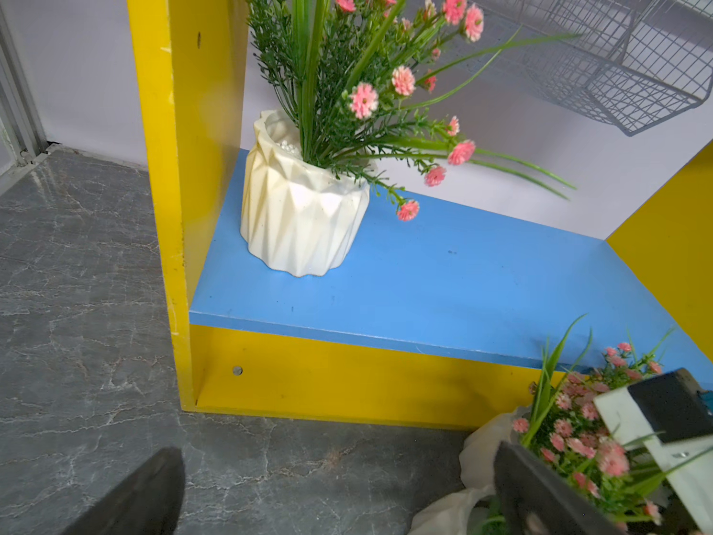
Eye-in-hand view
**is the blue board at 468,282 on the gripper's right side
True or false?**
True.

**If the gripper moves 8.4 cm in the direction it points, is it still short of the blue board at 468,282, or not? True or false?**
True.

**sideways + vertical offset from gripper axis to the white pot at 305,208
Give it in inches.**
0.7 in left / 1.4 in up.

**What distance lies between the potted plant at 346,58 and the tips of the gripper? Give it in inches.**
About 6.6 in.

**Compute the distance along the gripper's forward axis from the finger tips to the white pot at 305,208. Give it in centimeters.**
Roughly 13.7 cm.

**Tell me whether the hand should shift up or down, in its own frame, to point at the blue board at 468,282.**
Down.

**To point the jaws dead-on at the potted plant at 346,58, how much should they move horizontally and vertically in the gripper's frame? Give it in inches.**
0.3 in right / 4.3 in up.

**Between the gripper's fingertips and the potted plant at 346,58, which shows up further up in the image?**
The potted plant at 346,58.

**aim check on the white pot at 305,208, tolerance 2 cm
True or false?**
False.

